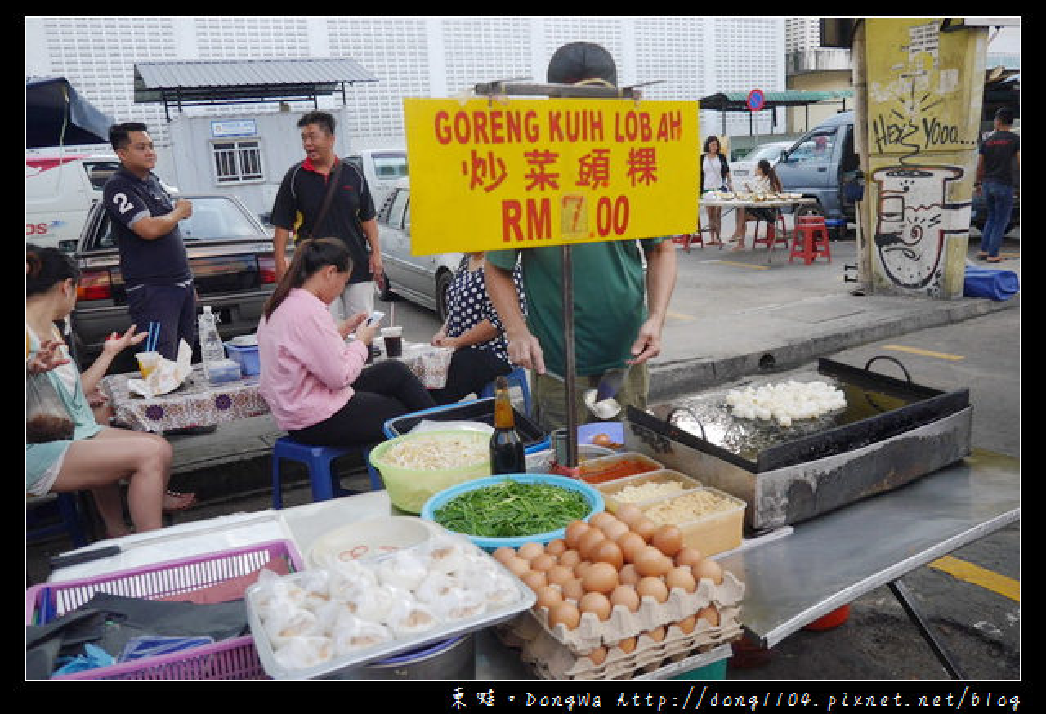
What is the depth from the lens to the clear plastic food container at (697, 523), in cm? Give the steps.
Edge pixels: (655, 502), (738, 548)
Actual size across the view ≈ 24.4 cm
Size in pixels = √((738 - 655)² + (548 - 502)²) = 95 px
Focal length ≈ 770 px
Distance from the camera = focal length · actual size / size in pixels = 770 · 24.4 / 95 = 197.8 cm
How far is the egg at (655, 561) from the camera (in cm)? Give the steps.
Edge pixels: (633, 563), (672, 563)
Actual size across the view ≈ 8.4 cm
Size in pixels = 672 - 633 = 39 px
Distance from the camera = focal length · actual size / size in pixels = 770 · 8.4 / 39 = 165.8 cm
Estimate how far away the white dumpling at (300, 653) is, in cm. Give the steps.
Edge pixels: (274, 657), (334, 647)
Actual size across the view ≈ 11.1 cm
Size in pixels = √((334 - 274)² + (657 - 647)²) = 61 px
Distance from the camera = focal length · actual size / size in pixels = 770 · 11.1 / 61 = 140.1 cm
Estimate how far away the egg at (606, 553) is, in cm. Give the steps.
Edge pixels: (591, 555), (623, 555)
Actual size across the view ≈ 6.9 cm
Size in pixels = 623 - 591 = 32 px
Distance from the camera = focal length · actual size / size in pixels = 770 · 6.9 / 32 = 166.0 cm
